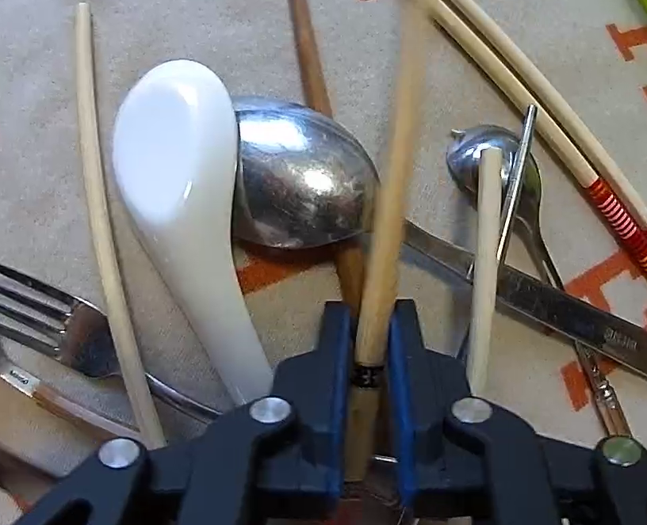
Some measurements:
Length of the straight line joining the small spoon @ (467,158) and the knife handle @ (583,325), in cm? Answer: approx 6.0cm
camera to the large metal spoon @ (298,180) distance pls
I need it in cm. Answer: 11.4cm or so.
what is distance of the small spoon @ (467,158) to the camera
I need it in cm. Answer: The depth is 12.9cm.
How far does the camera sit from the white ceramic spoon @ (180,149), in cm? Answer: Approximately 10.9cm.
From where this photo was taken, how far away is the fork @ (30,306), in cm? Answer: Roughly 12.1cm.
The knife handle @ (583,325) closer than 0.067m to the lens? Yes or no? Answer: No
